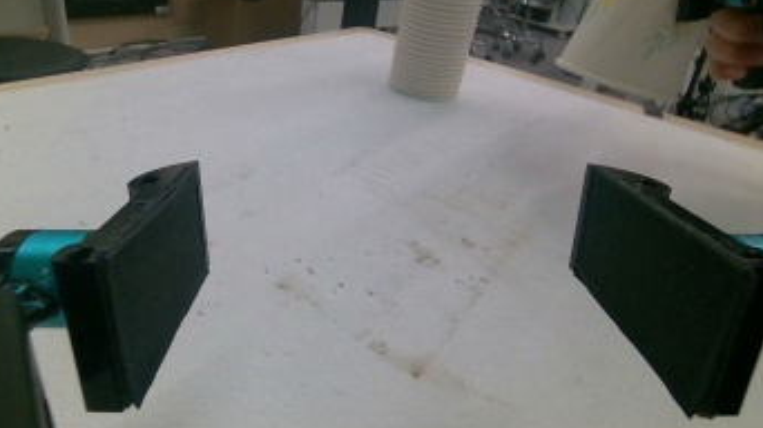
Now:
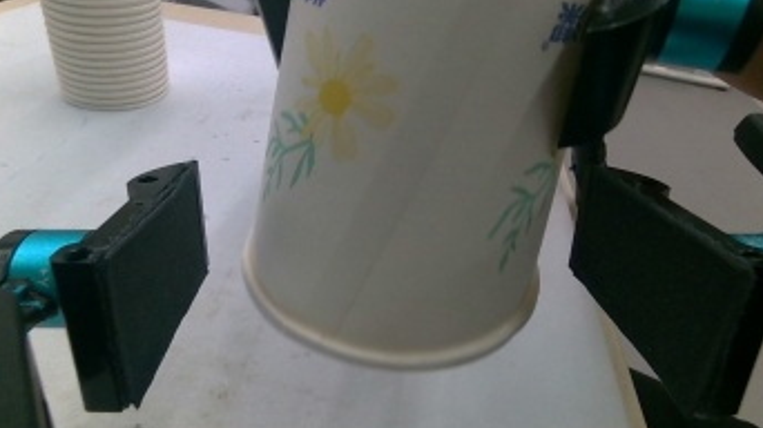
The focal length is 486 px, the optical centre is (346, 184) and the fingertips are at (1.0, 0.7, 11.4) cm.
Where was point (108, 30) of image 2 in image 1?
[439, 44]
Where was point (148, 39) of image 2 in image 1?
[460, 55]
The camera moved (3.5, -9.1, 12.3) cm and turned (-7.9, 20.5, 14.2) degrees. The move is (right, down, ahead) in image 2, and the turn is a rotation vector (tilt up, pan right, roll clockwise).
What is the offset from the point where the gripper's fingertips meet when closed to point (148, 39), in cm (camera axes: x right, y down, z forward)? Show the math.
Match in image 1: (460, 55)
Lens distortion: small
Without the rotation = (460, 55) rotated by (7.9, -20.5, -14.2) degrees = (241, -22)
Disparity in x = 241 - 148 = 93 px
Pixels from centre = 241 - 346 = -105 px
Depth = (focal length * move right - pixels from centre * move ahead) / disparity = (486 * 3.5 - (-105) * 12.3) / 93 = (1701 - (-1291.5)) / 93 = 2992.5 / 93 = 32.2 cm
Right of the camera = (x - centre x) * depth / focal length = (148 - 346) * 32.2 / 486 = -13.1 cm
Down from the camera = (y - centre y) * depth / focal length = (39 - 184) * 32.2 / 486 = -9.6 cm
Offset = (right, down, depth) - fingertips = (-13.1, -9.6, 32.2) - (1.0, 0.7, 11.4) = (-14.1, -10.3, 20.8) cm
Between the fingers? no
